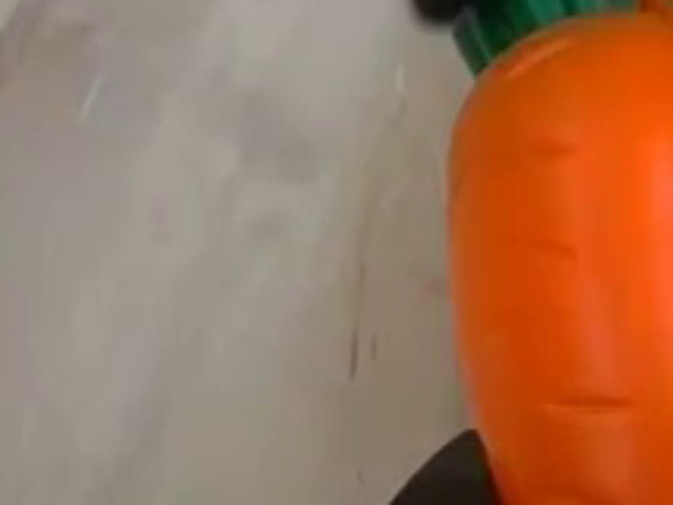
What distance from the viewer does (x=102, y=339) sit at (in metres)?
0.24

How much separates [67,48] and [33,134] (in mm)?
32

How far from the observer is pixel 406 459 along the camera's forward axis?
23.9 cm

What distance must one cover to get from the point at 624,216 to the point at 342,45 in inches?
9.65

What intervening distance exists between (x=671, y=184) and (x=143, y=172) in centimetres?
20.6

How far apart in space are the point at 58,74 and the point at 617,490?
0.779ft

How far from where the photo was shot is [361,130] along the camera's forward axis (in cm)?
30.1

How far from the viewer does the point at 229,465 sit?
230 mm

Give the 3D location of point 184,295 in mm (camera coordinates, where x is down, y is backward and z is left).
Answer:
(10, -255, 34)

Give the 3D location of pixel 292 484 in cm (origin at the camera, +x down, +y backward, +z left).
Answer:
(5.1, -23.0, 0.9)

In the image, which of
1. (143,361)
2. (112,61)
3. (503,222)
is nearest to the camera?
(503,222)

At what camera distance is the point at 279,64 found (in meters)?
0.31

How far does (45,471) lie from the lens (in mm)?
222

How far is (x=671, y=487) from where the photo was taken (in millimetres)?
78

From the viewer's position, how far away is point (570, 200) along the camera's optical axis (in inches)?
3.41

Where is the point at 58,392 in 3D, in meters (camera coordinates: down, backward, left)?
(0.030, -0.234, 0.057)

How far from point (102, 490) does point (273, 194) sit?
0.09 m

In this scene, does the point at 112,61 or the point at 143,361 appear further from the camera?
the point at 112,61

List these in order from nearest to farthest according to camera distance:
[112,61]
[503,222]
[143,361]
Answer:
[503,222] → [143,361] → [112,61]

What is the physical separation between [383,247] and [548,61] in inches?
7.21

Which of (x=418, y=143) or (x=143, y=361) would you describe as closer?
(x=143, y=361)

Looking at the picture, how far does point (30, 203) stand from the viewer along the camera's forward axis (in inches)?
10.33

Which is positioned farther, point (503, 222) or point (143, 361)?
point (143, 361)
